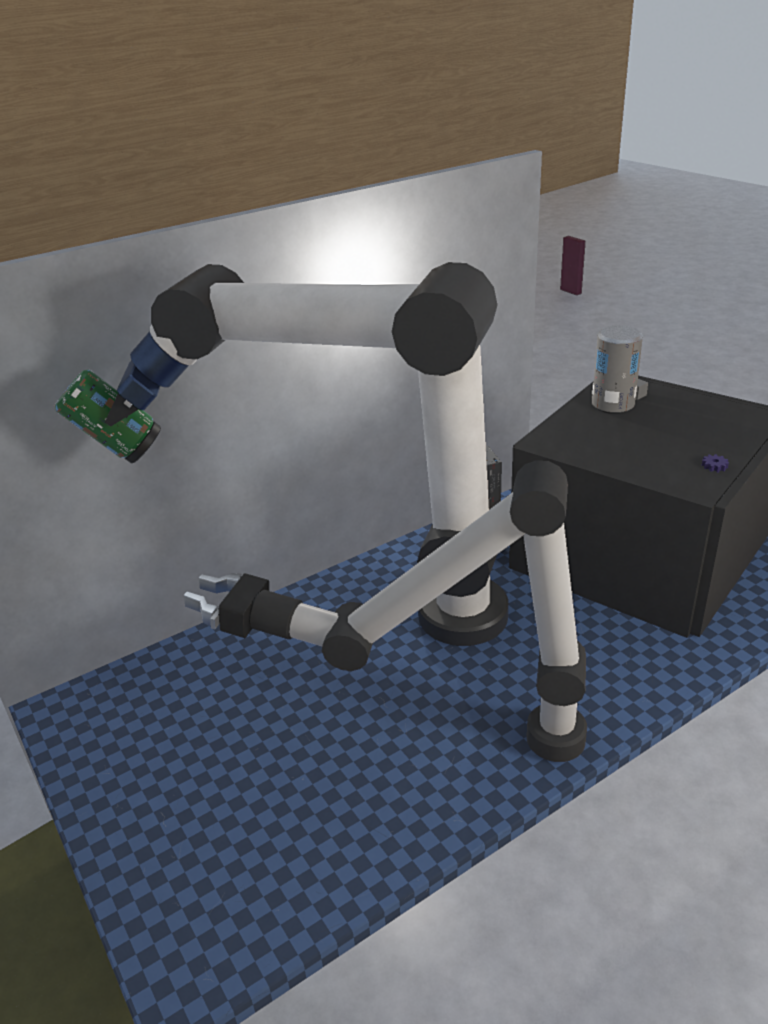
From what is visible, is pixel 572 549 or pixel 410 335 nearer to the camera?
pixel 410 335

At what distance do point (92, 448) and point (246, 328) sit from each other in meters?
0.452

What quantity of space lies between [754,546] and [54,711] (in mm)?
1073

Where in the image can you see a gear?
(715, 463)

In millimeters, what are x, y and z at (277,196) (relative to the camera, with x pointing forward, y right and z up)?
(4641, -582, 1725)

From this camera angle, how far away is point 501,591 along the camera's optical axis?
1.273 m

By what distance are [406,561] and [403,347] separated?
1.600ft

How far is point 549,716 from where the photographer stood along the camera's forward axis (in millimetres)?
1027

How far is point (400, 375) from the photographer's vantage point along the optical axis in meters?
1.750

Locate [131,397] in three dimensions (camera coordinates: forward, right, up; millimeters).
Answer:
(1204, -358, 162)

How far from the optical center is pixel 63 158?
152.43 inches

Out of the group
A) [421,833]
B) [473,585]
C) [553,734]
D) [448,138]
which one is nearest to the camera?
[421,833]

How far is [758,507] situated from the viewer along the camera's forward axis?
1.265 metres

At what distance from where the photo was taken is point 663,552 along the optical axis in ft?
3.849

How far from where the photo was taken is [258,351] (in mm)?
1540

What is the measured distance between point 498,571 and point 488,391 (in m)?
0.658

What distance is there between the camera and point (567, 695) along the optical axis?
3.235 ft

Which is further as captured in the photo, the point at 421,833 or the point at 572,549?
the point at 572,549
